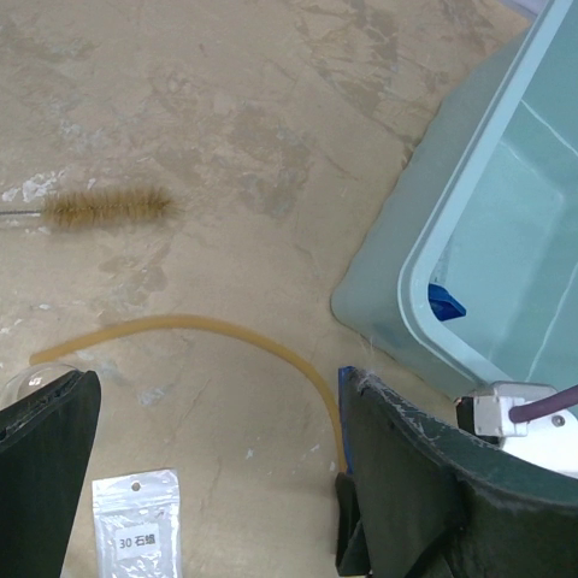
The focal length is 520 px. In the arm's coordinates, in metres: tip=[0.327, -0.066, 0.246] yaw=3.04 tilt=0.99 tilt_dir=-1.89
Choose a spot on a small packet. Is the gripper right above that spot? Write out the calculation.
Small packet: pixel (137, 500)
Where the gripper would land: (127, 366)
Gap right in the picture ≈ 0.009 m
Gap up in the picture ≈ -0.093 m
Picture right, in the arm's axes = (cos(yaw), sin(yaw)) = (cos(3.04), sin(3.04)) = (-0.995, 0.101)
Picture up, in the arm's axes = (-sin(yaw), cos(yaw)) = (-0.101, -0.995)
Move = gap right × picture right + gap up × picture up = 0.009 × (-0.995, 0.101) + (-0.093) × (-0.101, -0.995) = (0.000, 0.093) m
Target = tip + move = (0.327, -0.066) + (0.000, 0.093) = (0.327, 0.027) m
Distance to move = √(0.000² + 0.093²) = 0.093 m
Lined up (within 0.02 m)? 0.093 ≥ 0.02, so no
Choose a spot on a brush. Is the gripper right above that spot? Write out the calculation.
Brush: pixel (130, 204)
Where the gripper would land: (127, 366)
Gap right in the picture ≈ -0.004 m
Gap up in the picture ≈ 0.114 m
Picture right, in the arm's axes = (cos(yaw), sin(yaw)) = (cos(3.04), sin(3.04)) = (-0.995, 0.101)
Picture up, in the arm's axes = (-sin(yaw), cos(yaw)) = (-0.101, -0.995)
Move = gap right × picture right + gap up × picture up = -0.004 × (-0.995, 0.101) + 0.114 × (-0.101, -0.995) = (-0.008, -0.114) m
Target = tip + move = (0.327, -0.066) + (-0.008, -0.114) = (0.319, -0.180) m
Distance to move = √((-0.008)² + (-0.114)²) = 0.114 m
Lined up (within 0.02 m)? 0.114 ≥ 0.02, so no
